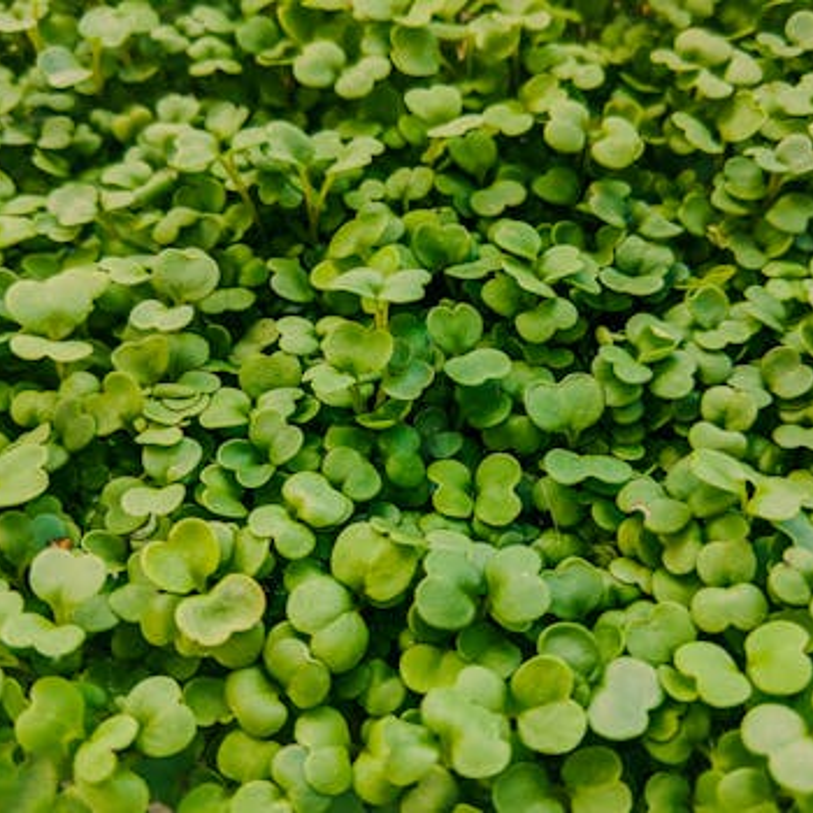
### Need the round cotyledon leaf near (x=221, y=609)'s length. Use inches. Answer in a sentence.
I'd guess 0.5 inches.

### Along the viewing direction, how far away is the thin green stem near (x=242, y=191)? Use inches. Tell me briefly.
Approximately 10.5 inches.

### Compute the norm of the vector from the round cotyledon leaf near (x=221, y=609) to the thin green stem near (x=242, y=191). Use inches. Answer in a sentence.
My estimate is 3.4 inches.

